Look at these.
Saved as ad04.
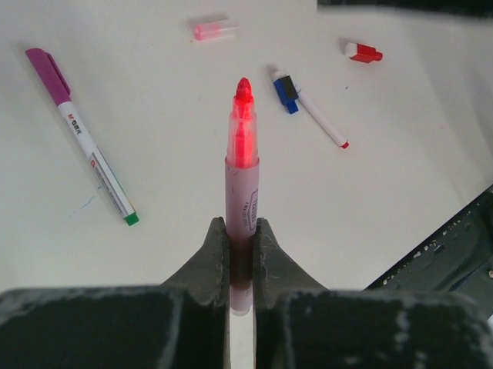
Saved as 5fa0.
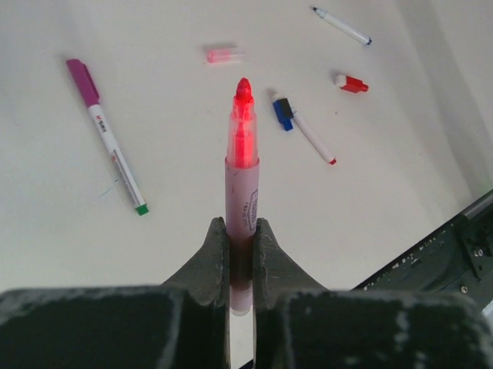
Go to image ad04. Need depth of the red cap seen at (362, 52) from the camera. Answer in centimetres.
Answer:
33.4 centimetres.
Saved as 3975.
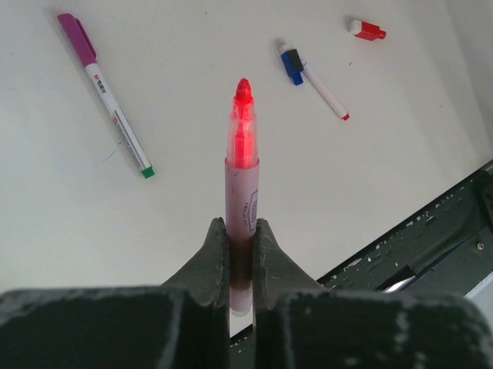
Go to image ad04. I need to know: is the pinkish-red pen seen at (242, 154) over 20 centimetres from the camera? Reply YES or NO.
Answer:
NO.
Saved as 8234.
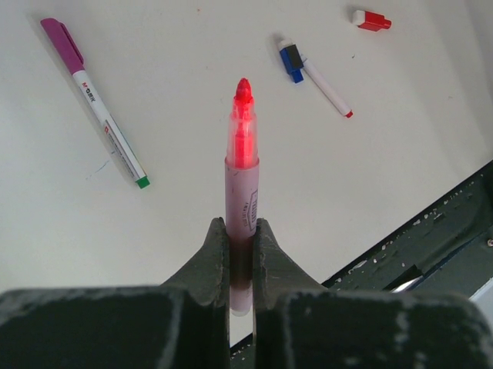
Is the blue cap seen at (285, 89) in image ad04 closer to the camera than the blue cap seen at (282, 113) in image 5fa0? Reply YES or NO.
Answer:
YES.
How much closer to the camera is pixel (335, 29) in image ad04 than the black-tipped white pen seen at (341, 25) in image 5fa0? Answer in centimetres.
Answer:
6.5 centimetres.
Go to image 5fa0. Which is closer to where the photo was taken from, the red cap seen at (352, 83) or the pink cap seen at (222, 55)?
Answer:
The pink cap.
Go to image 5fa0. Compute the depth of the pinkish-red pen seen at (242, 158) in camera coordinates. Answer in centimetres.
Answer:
9.8 centimetres.
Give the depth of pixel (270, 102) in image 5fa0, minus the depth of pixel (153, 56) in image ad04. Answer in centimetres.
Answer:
8.4 centimetres.
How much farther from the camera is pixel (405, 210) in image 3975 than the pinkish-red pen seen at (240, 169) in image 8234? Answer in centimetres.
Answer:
27.9 centimetres.
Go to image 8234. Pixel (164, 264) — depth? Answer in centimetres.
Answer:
27.7 centimetres.
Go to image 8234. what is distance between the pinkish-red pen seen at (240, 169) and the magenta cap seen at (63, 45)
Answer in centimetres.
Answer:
22.1 centimetres.
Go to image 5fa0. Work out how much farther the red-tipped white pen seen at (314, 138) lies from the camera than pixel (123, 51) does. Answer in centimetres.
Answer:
6.2 centimetres.
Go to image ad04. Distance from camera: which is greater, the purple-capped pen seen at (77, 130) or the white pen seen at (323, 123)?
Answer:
The white pen.
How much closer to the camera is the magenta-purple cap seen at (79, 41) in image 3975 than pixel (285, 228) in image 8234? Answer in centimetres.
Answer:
5.6 centimetres.
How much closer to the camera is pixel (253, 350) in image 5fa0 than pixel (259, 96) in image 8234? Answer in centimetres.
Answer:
24.4 centimetres.
